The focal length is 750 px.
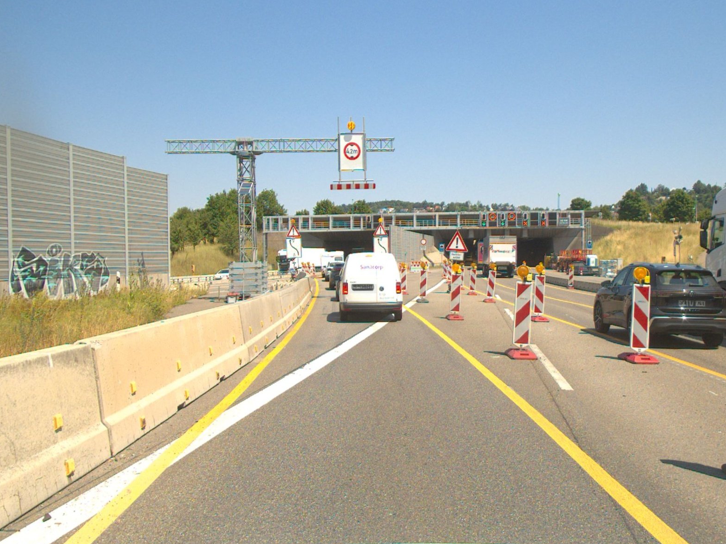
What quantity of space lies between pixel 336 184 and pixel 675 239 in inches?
1647

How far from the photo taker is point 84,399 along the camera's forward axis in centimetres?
578

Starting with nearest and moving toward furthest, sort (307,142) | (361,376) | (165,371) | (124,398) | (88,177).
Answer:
1. (124,398)
2. (165,371)
3. (361,376)
4. (88,177)
5. (307,142)

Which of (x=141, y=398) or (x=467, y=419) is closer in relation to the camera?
(x=141, y=398)

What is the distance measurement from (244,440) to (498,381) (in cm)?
444

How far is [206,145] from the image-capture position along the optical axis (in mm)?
33428

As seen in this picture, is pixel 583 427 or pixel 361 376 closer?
pixel 583 427

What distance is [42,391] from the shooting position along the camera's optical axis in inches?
202

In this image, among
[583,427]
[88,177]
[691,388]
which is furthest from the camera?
[88,177]

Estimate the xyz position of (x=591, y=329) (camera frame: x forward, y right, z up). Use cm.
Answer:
(1846, 568, -137)

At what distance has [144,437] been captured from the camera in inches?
269

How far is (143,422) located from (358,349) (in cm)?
736

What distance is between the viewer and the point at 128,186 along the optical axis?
3408 centimetres

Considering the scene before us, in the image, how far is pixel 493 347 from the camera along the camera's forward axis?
14158 mm

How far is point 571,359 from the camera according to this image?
12.6 m

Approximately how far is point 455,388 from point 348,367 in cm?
226

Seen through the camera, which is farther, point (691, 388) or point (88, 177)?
point (88, 177)

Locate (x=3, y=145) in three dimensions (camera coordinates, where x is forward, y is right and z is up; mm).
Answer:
(25786, -12033, 4050)

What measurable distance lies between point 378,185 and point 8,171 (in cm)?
1477

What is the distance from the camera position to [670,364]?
12.0 meters

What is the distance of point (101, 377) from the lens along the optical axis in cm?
614

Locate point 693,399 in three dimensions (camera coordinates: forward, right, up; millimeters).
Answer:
(8647, 3888, -1435)

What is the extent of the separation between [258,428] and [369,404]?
1.84 metres
